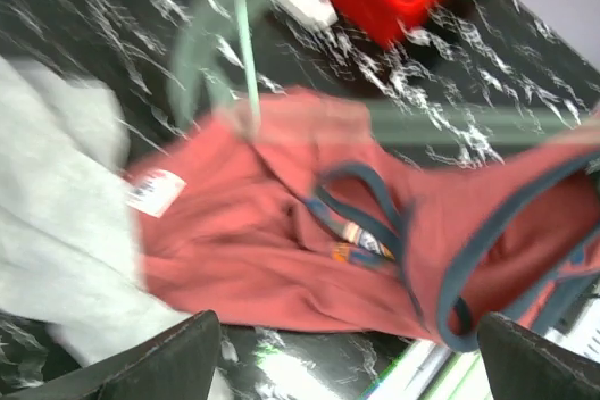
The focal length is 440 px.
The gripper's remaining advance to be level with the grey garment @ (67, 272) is 12.4 cm.
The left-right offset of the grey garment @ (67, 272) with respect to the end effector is 21.5 cm to the left.
